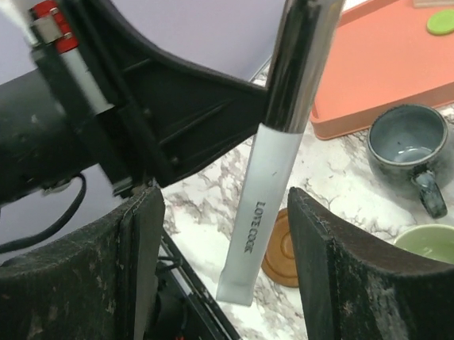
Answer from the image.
> Imagine arms parked at each side of the frame. Which arm, left or right, would need to stretch more to reach the green round cookie?
Left.
> Would swinging the camera right bring the pale green glazed mug at (440, 242) closer to the middle of the image?
Yes.
